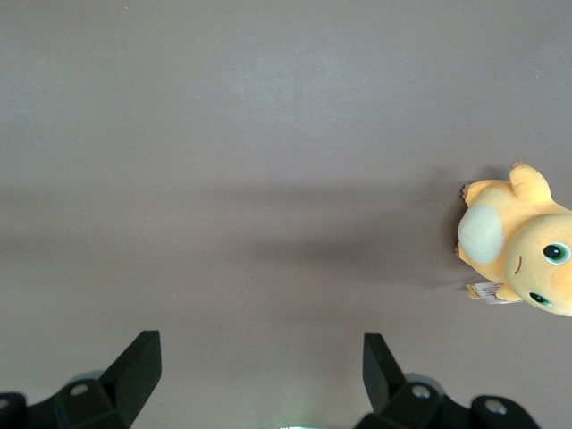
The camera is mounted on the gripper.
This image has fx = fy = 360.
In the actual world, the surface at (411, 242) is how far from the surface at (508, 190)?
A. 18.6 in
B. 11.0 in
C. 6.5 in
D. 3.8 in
C
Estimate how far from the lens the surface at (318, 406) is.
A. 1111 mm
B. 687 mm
B
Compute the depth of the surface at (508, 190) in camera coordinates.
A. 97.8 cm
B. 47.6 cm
B
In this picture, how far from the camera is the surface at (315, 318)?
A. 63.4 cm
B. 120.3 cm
A
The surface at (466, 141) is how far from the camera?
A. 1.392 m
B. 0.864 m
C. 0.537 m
C
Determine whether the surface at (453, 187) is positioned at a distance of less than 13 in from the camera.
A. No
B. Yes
A
